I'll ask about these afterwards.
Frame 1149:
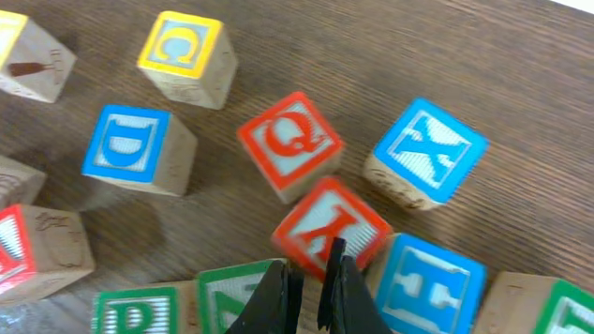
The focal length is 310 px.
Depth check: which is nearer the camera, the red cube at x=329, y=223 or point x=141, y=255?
The red cube at x=329, y=223.
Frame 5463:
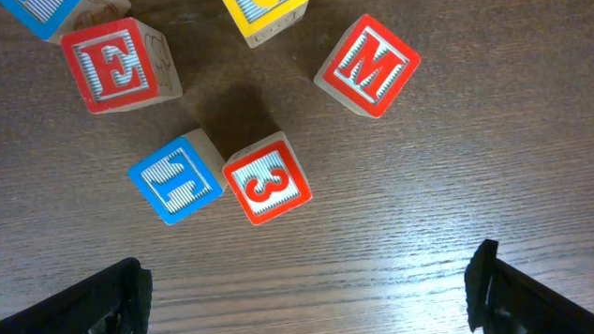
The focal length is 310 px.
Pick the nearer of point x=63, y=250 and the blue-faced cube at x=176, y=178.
The blue-faced cube at x=176, y=178.
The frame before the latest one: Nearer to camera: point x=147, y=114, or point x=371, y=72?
Point x=147, y=114.
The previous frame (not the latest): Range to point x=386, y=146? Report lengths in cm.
Around 11.0 centimeters.
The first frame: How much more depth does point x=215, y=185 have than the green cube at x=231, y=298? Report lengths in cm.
Around 4.3 centimeters.
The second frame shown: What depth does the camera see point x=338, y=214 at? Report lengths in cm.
Around 17.0 centimeters.
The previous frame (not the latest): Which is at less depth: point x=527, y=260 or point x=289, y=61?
Point x=527, y=260.
